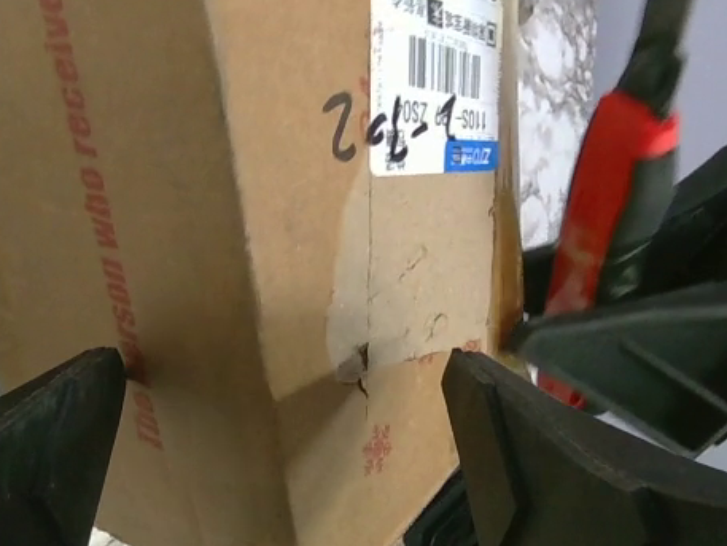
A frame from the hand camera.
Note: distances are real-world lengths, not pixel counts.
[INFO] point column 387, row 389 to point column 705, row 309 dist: 4.8 inches
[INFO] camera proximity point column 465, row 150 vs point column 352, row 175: Point column 352, row 175
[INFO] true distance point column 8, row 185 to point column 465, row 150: 4.9 inches
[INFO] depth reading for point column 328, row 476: 5.7 inches
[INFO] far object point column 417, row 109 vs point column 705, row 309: Point column 705, row 309
